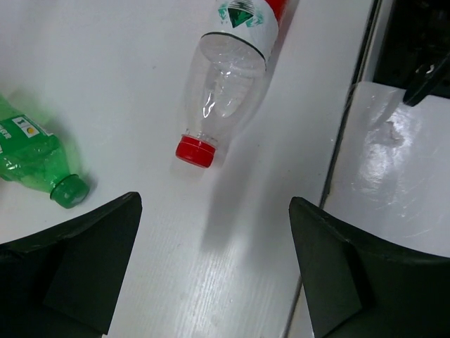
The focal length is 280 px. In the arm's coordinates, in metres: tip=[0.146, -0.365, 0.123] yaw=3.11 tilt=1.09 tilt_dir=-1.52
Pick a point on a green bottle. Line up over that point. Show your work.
Green bottle: pixel (33, 161)
Spot straight below the gripper: (236, 213)
Error right in the picture ≈ -0.185 m
Error up in the picture ≈ 0.045 m
Picture right, in the arm's axes = (cos(yaw), sin(yaw)) = (cos(3.11), sin(3.11)) = (-1.000, 0.032)
Picture up, in the arm's axes = (-sin(yaw), cos(yaw)) = (-0.032, -1.000)
Move = error right × picture right + error up × picture up = -0.185 × (-1.000, 0.032) + 0.045 × (-0.032, -1.000) = (0.184, -0.051) m
New position = tip + move = (0.146, -0.365) + (0.184, -0.051) = (0.330, -0.416) m
Length of the move = √(0.184² + (-0.051)²) = 0.191 m
Lined up to begin with (within 0.02 m)? 0.191 ≥ 0.02, so no
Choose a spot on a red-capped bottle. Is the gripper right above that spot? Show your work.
Red-capped bottle: pixel (233, 52)
Spot straight below the gripper: (236, 213)
Error right in the picture ≈ 0.004 m
Error up in the picture ≈ 0.128 m
Picture right, in the arm's axes = (cos(yaw), sin(yaw)) = (cos(3.11), sin(3.11)) = (-1.000, 0.032)
Picture up, in the arm's axes = (-sin(yaw), cos(yaw)) = (-0.032, -1.000)
Move = error right × picture right + error up × picture up = 0.004 × (-1.000, 0.032) + 0.128 × (-0.032, -1.000) = (-0.008, -0.128) m
New position = tip + move = (0.146, -0.365) + (-0.008, -0.128) = (0.138, -0.493) m
Length of the move = √((-0.008)² + (-0.128)²) = 0.128 m
Lined up (within 0.02 m)? 0.128 ≥ 0.02, so no
